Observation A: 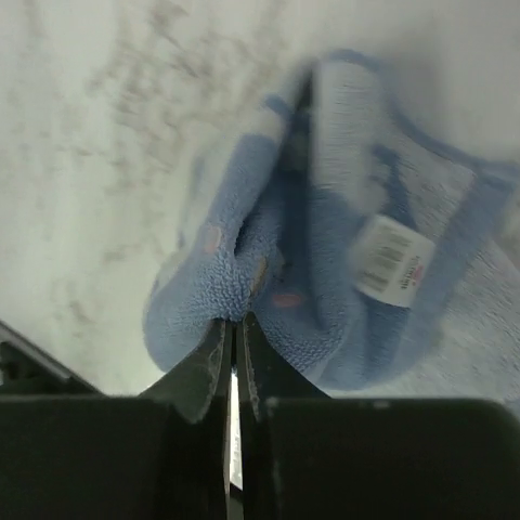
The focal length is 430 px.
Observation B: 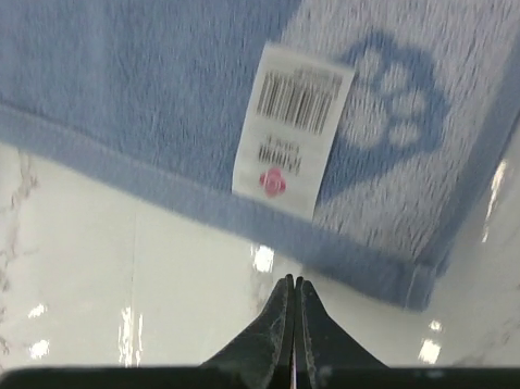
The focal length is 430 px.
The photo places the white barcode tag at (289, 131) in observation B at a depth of 5 in.
